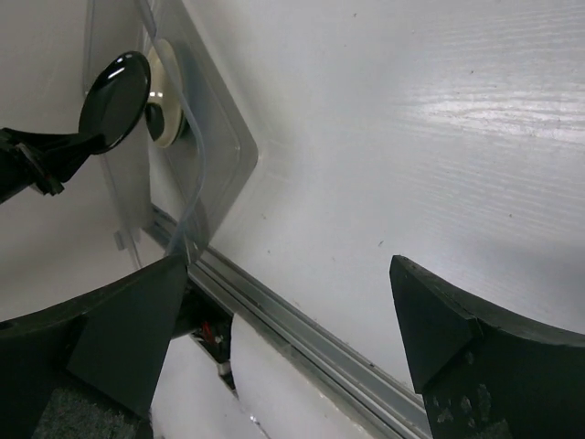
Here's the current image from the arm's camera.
Prompt: Tell me the distance from the viewpoint to the point at (x=358, y=86). Round it. Write numbers in words.
Response: Eleven inches.

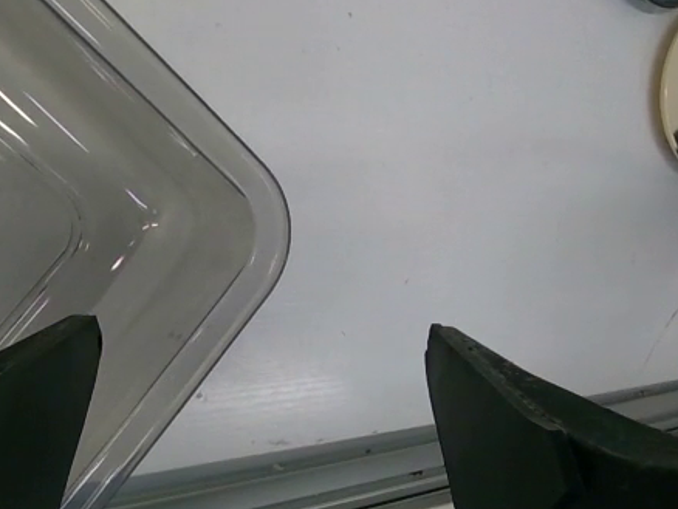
Prompt: Tell me the distance from the viewpoint to the point at (x=508, y=172). Round it. Write numbers in words.
Response: Eighteen inches.

